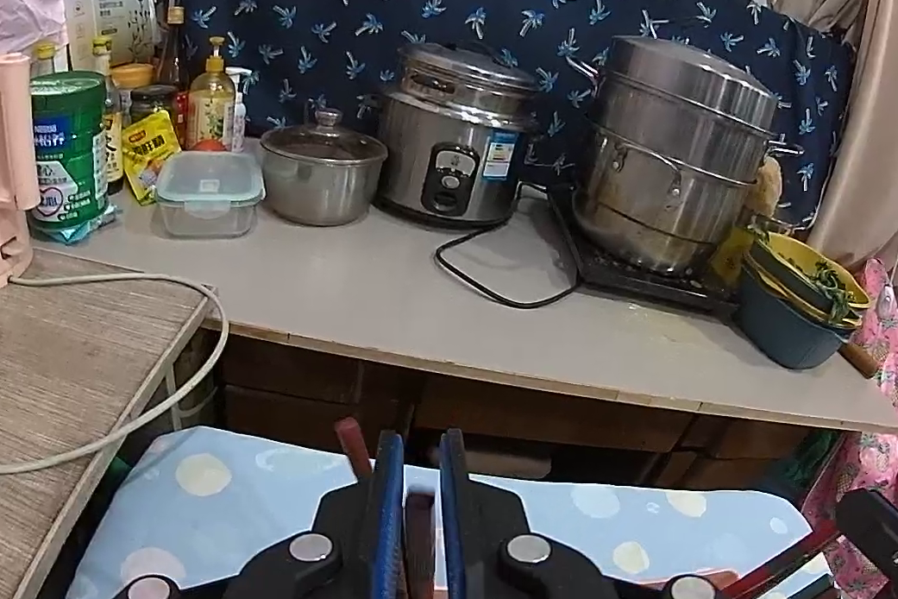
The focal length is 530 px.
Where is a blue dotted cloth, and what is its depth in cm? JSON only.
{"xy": [214, 524], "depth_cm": 36.1}
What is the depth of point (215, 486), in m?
0.393
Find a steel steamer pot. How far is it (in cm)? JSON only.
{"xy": [671, 153], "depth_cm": 62.8}
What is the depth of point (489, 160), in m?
0.748
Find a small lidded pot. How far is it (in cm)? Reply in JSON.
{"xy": [322, 170], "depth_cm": 69.8}
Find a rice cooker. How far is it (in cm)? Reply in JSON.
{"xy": [455, 144], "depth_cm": 72.8}
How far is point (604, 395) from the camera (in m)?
0.552
